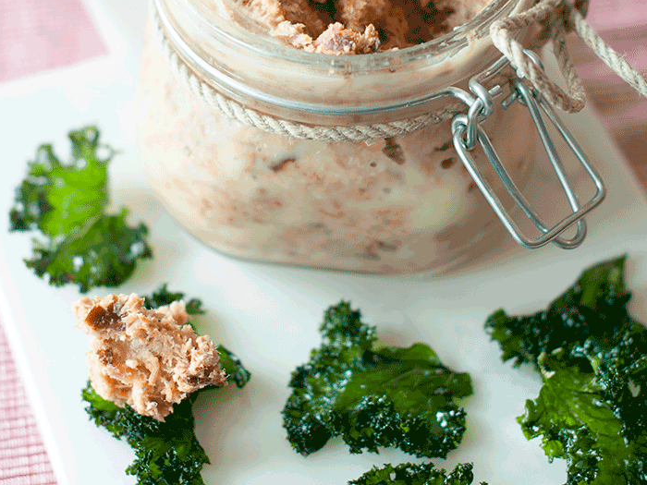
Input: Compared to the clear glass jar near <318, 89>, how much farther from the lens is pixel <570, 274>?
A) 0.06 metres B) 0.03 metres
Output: A
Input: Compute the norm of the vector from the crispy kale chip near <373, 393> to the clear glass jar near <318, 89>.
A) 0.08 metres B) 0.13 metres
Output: A
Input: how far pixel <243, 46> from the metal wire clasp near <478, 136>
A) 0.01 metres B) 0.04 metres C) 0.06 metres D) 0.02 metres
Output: C
